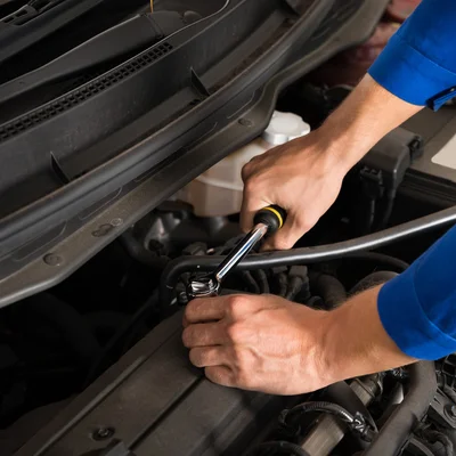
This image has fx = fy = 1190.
The distance from the camera to the black hose at pixel (317, 250) comes out to one hundred twenty-one centimetres.
The vector from the black hose at pixel (317, 250) to the ratchet wrench at pixel (238, 252) has a length of ten centimetres.
